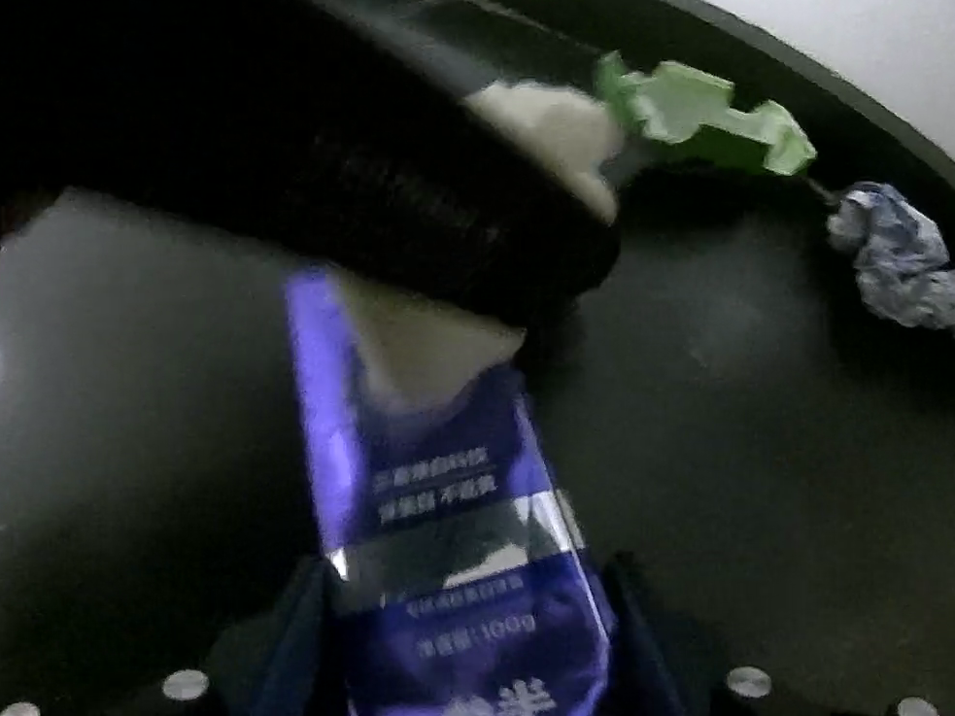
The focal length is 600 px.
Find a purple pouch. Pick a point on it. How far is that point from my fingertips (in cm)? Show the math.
Where the fingertips would meet: pixel (475, 590), depth ≈ 12.9 cm
Purple pouch: pixel (473, 617), depth ≈ 10.6 cm
Forward = object depth - fingertip depth = 10.6 - 12.9 = -2.3 cm
Right of the fingertips ≈ 0.0 cm
Down from the fingertips ≈ -0.1 cm
Distance = sqrt(forward^2 + right^2 + down^2) = sqrt((-2.3)^2 + 0.0^2 + (-0.1)^2) = 2.3 cm
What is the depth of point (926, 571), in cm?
12.5
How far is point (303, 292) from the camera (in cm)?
15.0
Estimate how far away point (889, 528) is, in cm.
13.1
